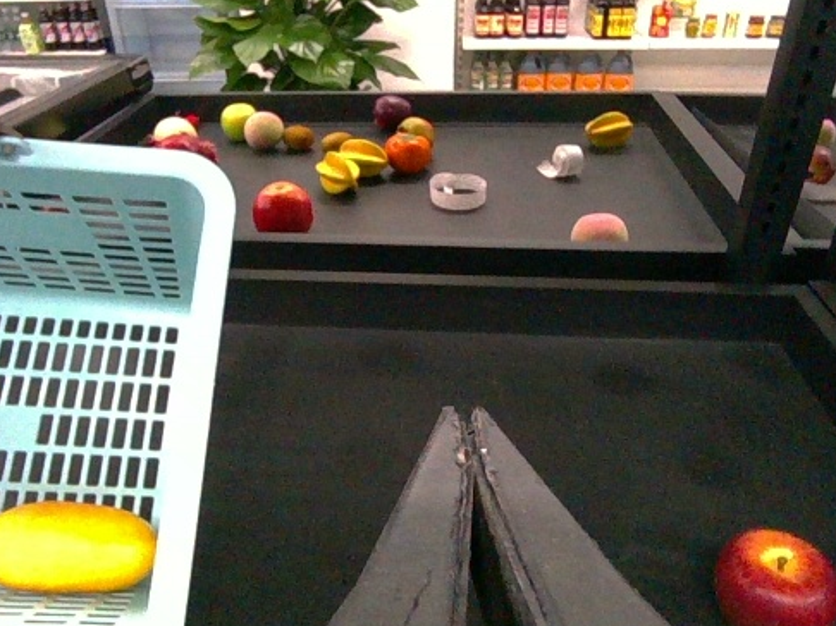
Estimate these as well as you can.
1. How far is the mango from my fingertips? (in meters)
0.424m
